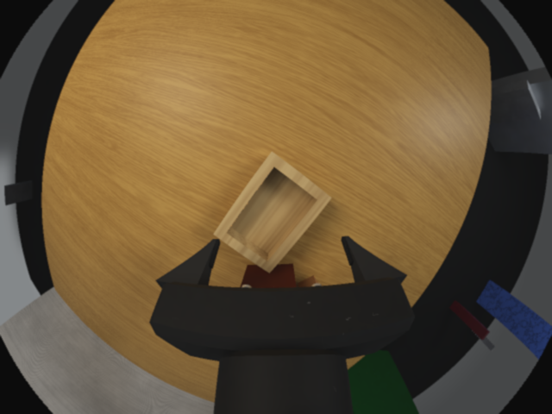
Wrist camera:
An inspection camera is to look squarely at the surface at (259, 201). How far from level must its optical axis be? 90°.
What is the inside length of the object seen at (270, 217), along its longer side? 3 inches.
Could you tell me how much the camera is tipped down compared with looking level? 79°.
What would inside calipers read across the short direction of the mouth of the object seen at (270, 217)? 2 inches.
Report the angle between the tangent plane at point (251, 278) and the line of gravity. 0°.
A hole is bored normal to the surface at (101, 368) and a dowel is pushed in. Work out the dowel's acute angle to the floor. 0°.
